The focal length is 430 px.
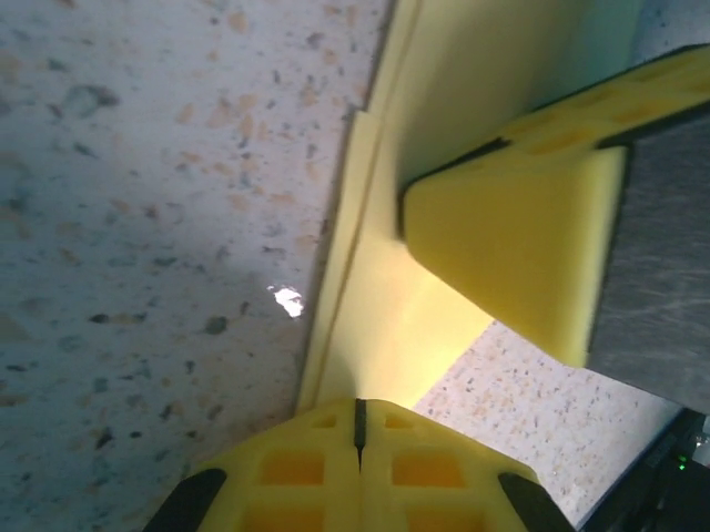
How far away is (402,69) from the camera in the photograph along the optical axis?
80 millimetres

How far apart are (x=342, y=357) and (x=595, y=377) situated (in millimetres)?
157

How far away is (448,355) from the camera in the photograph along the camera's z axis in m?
0.115

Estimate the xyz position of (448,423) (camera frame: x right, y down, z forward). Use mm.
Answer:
(27, 46, 126)

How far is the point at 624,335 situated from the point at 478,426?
0.083 meters

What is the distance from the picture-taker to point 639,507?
29.5cm

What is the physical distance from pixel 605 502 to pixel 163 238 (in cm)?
32.1

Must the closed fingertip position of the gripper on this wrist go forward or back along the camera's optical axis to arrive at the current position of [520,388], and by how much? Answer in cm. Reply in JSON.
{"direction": "forward", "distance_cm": 5.6}

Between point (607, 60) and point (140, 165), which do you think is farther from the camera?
point (607, 60)

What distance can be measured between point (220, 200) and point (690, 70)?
0.271 ft

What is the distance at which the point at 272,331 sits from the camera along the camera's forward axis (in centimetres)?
7.8

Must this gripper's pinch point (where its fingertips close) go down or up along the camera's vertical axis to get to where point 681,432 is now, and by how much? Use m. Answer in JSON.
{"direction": "down", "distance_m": 0.095}

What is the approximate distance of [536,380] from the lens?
155mm

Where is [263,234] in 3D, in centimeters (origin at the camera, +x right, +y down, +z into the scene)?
(-1.5, -0.5, 7.2)

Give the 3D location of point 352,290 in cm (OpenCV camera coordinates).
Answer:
(-0.1, 0.5, 8.6)

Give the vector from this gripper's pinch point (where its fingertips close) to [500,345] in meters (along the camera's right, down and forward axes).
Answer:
(0.043, -0.010, 0.039)

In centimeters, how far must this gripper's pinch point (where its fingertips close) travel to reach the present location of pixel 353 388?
0.8

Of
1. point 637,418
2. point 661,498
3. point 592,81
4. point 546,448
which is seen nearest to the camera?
point 592,81

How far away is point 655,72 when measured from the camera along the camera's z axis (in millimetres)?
83

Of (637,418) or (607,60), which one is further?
(637,418)

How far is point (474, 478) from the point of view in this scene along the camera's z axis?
6.2 centimetres

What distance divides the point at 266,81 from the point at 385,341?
59 mm

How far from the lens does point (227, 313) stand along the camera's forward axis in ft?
0.235

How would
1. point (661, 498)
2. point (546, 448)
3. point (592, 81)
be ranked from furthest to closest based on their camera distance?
1. point (661, 498)
2. point (546, 448)
3. point (592, 81)

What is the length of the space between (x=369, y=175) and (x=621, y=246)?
4.3 centimetres

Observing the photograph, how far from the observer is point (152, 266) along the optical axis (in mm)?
62

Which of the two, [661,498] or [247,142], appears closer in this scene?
[247,142]
